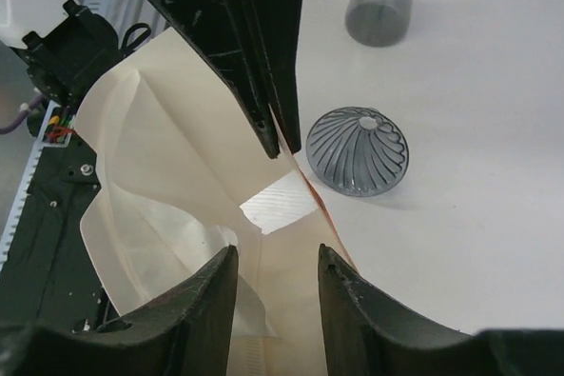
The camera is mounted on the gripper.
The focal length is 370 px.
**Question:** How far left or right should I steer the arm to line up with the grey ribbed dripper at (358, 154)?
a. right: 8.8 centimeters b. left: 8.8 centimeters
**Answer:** a. right: 8.8 centimeters

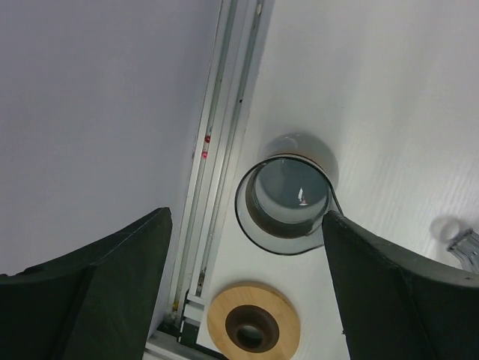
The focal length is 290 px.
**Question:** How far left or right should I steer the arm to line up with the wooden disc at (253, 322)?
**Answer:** Right: 1.1 centimeters.

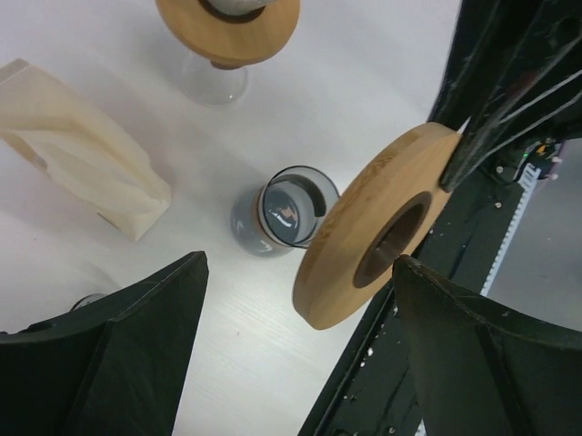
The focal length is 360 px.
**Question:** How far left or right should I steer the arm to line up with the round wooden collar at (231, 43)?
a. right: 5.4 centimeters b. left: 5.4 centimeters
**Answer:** b. left: 5.4 centimeters

